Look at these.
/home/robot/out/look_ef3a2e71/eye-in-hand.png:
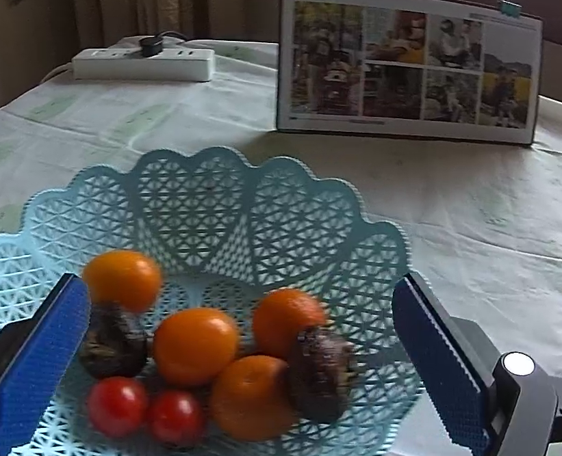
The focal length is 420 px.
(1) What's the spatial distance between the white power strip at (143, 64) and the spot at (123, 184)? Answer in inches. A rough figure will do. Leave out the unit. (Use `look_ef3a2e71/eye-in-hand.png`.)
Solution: 11
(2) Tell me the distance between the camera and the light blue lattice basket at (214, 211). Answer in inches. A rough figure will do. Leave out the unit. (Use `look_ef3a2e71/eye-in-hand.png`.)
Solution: 10
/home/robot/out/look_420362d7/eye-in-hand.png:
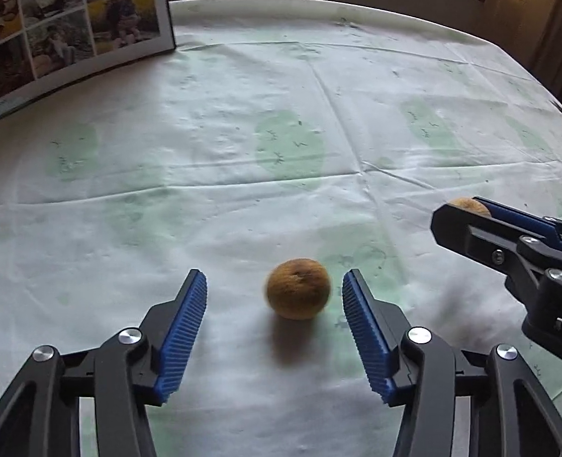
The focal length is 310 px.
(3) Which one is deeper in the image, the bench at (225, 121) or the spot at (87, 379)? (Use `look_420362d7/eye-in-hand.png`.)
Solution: bench at (225, 121)
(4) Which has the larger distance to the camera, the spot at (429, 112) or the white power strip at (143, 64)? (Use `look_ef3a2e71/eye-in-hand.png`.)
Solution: white power strip at (143, 64)
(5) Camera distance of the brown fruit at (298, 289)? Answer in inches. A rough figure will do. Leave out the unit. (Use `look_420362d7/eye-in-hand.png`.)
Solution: 5
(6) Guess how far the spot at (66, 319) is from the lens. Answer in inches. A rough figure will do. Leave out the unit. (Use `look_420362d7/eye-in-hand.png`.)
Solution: 5
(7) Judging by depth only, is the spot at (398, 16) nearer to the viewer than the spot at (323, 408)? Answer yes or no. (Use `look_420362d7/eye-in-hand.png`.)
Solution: No.
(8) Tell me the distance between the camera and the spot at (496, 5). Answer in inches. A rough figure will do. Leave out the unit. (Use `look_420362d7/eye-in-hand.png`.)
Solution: 21
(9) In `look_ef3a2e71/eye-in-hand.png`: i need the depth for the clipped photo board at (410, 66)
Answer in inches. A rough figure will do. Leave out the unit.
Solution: 15
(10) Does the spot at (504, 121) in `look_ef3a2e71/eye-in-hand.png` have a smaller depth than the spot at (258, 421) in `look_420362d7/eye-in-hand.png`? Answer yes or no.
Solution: No.
